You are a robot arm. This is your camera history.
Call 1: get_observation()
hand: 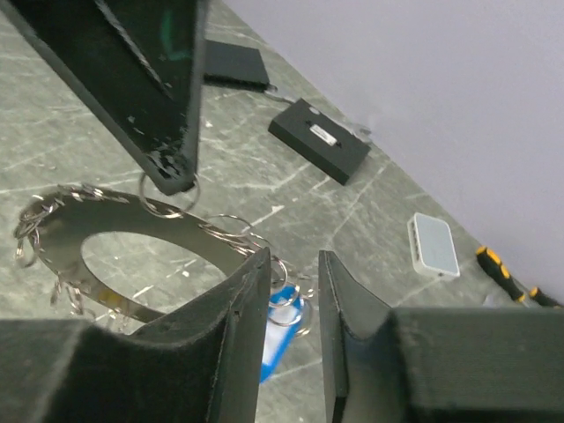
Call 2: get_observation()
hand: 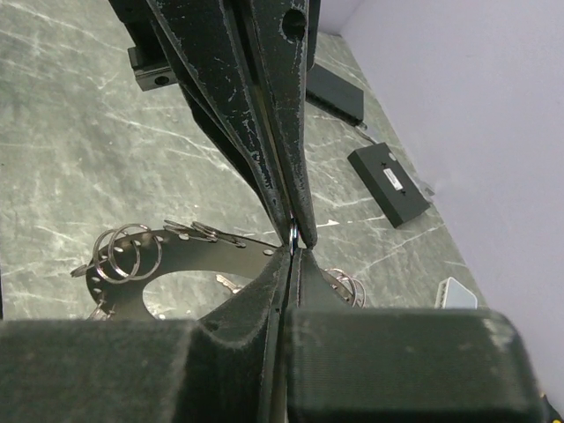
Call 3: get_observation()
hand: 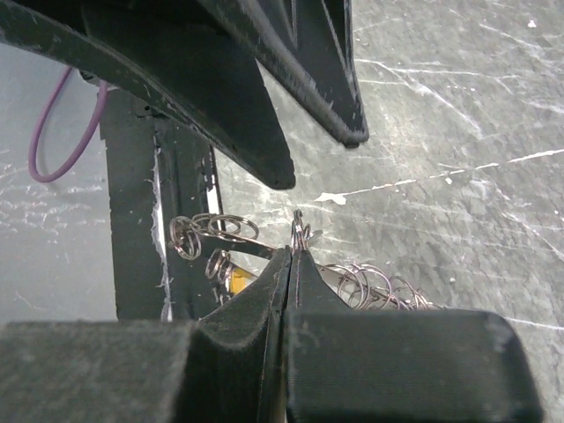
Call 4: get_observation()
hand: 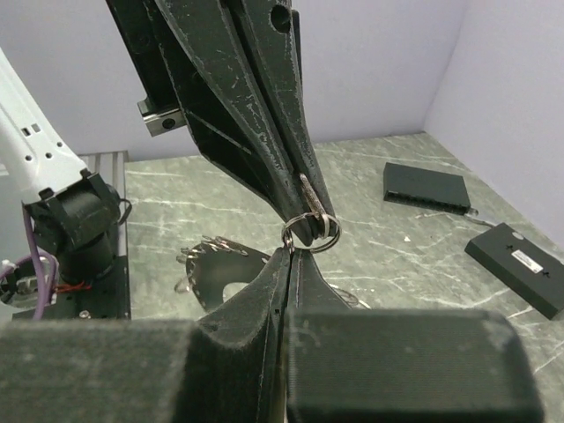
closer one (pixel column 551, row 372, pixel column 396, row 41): pixel column 551, row 372
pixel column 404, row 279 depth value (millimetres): 565
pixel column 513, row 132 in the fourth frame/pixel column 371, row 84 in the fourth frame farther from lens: pixel column 371, row 84 in the fourth frame
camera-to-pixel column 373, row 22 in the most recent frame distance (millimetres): 740
